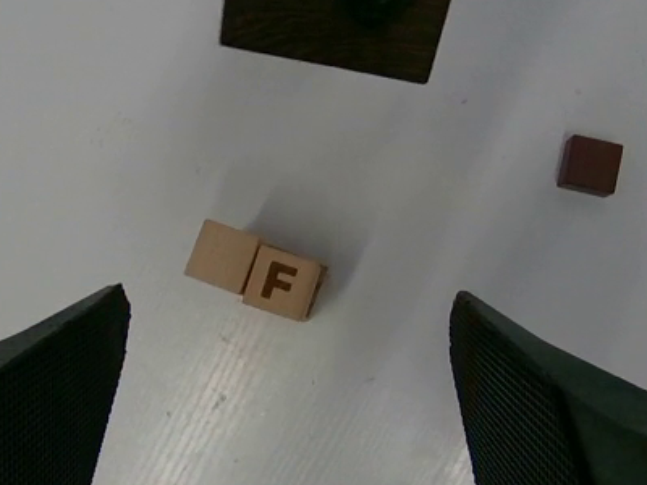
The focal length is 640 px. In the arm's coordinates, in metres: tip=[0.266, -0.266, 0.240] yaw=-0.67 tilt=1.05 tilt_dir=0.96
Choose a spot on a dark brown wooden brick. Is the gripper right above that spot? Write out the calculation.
Dark brown wooden brick: at (282, 10)
Where the gripper would land: (338, 319)
Error right in the image: about -0.004 m
Error up in the image: about 0.079 m
Image right, in the arm's axes = (cos(yaw), sin(yaw)) = (cos(-0.67), sin(-0.67)) = (0.784, -0.621)
Image up, in the arm's axes = (-sin(yaw), cos(yaw)) = (0.621, 0.784)
Move = error right * image right + error up * image up = -0.004 * (0.784, -0.621) + 0.079 * (0.621, 0.784) = (0.046, 0.064) m
Goal = tip + move = (0.266, -0.266) + (0.046, 0.064) = (0.312, -0.202) m
Distance to move = sqrt(0.046^2 + 0.064^2) = 0.079 m
Lined up (within 0.02 m)? 0.079 >= 0.02, so no
